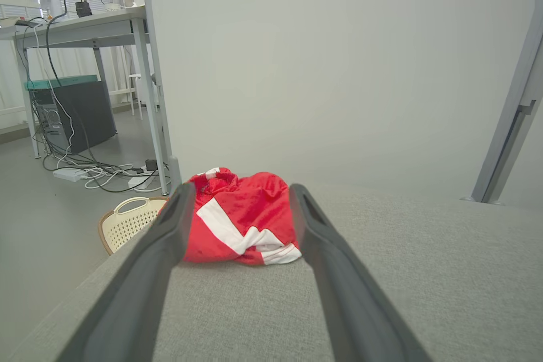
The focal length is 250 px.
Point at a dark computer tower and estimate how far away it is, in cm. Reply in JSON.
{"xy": [81, 96], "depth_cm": 172.3}
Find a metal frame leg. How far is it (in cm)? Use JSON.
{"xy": [137, 21], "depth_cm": 91.2}
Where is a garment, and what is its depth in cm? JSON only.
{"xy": [242, 232], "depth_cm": 30.1}
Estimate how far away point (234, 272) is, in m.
0.274
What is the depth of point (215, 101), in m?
0.821
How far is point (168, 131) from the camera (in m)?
0.949
